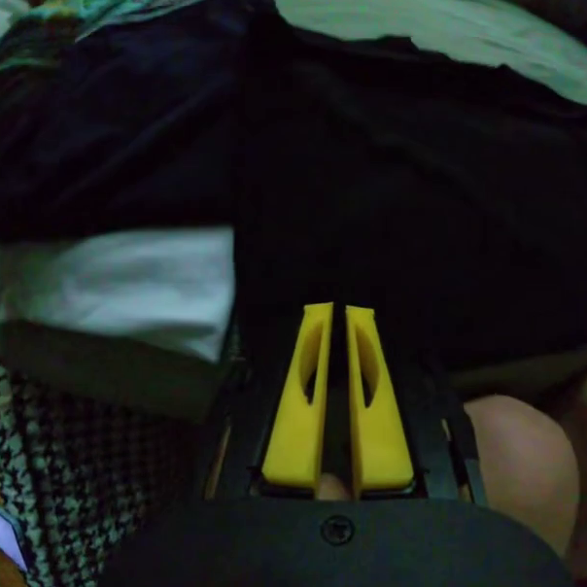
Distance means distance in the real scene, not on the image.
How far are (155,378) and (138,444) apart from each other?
0.415 meters

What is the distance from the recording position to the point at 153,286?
257 mm

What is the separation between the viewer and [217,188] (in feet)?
0.890

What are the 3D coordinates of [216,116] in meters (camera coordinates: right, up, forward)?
(-0.092, 0.196, 0.268)

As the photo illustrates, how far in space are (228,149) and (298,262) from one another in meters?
0.147

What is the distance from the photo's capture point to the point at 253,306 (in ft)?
0.897

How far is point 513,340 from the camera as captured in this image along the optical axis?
24.5 centimetres

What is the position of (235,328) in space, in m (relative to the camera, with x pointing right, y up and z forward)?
(-0.058, -0.033, 0.271)

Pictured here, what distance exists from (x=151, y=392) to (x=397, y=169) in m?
0.395

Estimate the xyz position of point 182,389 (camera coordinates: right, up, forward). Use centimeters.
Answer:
(-13.0, -10.4, 28.9)

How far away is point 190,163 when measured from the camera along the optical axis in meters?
0.266

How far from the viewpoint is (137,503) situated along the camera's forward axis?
0.478 m

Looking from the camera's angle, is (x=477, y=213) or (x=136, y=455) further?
(x=136, y=455)

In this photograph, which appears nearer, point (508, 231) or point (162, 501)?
point (508, 231)

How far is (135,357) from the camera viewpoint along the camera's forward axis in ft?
0.907

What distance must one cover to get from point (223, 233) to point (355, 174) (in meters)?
0.159

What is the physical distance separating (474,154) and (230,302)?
358 millimetres

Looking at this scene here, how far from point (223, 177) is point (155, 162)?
0.077 metres

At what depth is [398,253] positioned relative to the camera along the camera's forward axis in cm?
27.5

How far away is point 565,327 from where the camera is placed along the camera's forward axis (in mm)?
235
